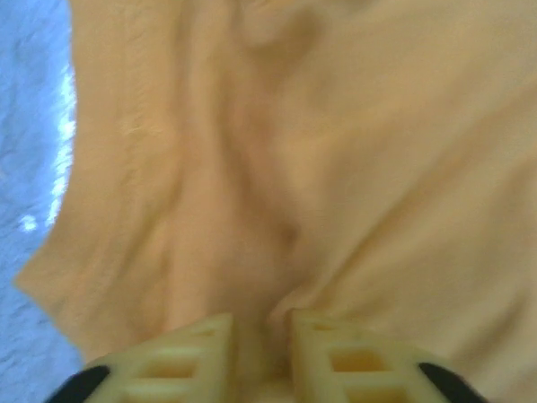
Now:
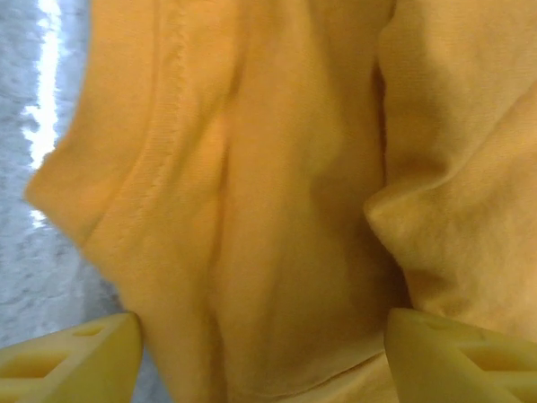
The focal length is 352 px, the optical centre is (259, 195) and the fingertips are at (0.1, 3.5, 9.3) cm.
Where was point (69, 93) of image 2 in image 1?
[58, 200]
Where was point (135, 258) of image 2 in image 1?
[91, 329]
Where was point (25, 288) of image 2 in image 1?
[13, 349]
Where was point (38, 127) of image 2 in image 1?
[33, 225]
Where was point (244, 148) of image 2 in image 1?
[180, 244]
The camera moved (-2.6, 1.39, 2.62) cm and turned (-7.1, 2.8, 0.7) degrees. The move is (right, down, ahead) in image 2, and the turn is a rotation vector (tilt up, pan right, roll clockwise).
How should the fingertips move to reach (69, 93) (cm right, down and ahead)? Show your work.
Same point in image 1: (58, 200)
Lens distortion: small
With the camera's turn undone = (58, 200) rotated by (7.1, -2.8, -0.7) degrees = (33, 158)
Parallax in y = 158 - 93 = 65 px
Pixels from centre = 158 - 195 = -37 px
Depth = (focal length * move down - pixels from centre * move ahead) / parallax = (352 * 1.39 - (-37) * 2.62) / 65 = (489.28 - (-96.94)) / 65 = 586.22 / 65 = 9.0 cm
Right of the camera = (x - centre x) * depth / focal length = (69 - 259) * 9.0 / 352 = -4.9 cm
Down from the camera = (y - centre y) * depth / focal length = (93 - 195) * 9.0 / 352 = -2.6 cm
Offset = (right, down, depth) - fingertips = (-4.9, -2.6, 9.0) - (0.1, 3.5, 9.3) = (-5.0, -6.1, -0.3) cm
Is that point where the fingertips would close? no
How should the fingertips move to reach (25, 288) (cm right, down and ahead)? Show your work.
Same point in image 1: (13, 349)
Lens distortion: small
With the camera's turn undone = (13, 349) rotated by (7.1, -2.8, -0.7) degrees = (0, 307)
Parallax in x = 0 - 25 = -25 px
Pixels from centre = 0 - 259 = -259 px
Depth = (focal length * move right - pixels from centre * move ahead) / parallax = (352 * (-2.6) - (-259) * 2.62) / (-25) = (-915.2 - (-678.58)) / (-25) = -236.62 / (-25) = 9.5 cm
Right of the camera = (x - centre x) * depth / focal length = (25 - 259) * 9.5 / 352 = -6.3 cm
Down from the camera = (y - centre y) * depth / focal length = (288 - 195) * 9.5 / 352 = 2.5 cm
Offset = (right, down, depth) - fingertips = (-6.3, 2.5, 9.5) - (0.1, 3.5, 9.3) = (-6.4, -1.0, 0.2) cm
Is that point where the fingertips would close? no
